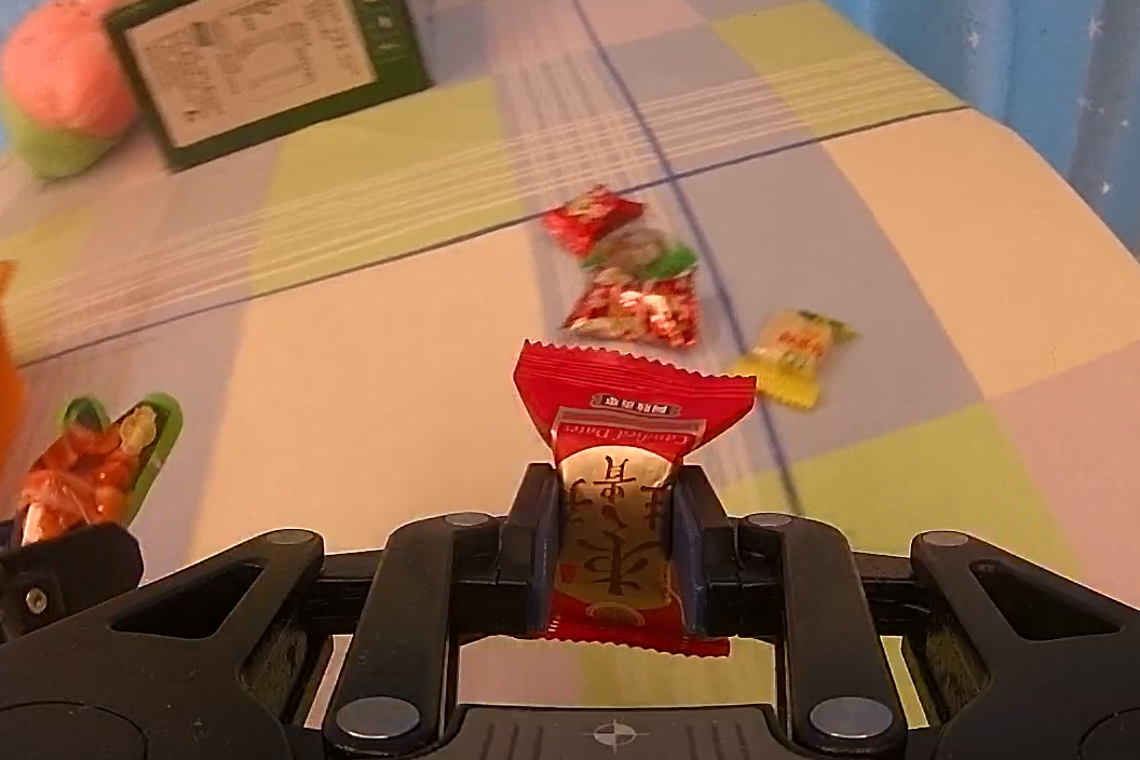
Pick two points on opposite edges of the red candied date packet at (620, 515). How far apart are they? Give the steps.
Real span: about 5.6 cm
Edge pixels: (608, 642), (637, 357)
Span in the image = sqrt((637 - 608)^2 + (642 - 357)^2) = 286 px
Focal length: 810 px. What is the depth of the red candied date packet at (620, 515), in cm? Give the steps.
Depth = focal length * real span / span in the image = 810 * 5.6 / 286 = 15.9 cm
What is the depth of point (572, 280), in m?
0.352
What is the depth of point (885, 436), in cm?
25.9
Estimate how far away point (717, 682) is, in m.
0.207
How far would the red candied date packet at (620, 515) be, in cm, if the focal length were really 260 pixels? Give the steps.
Depth = focal length * real span / span in the image = 260 * 5.6 / 286 = 5.1 cm
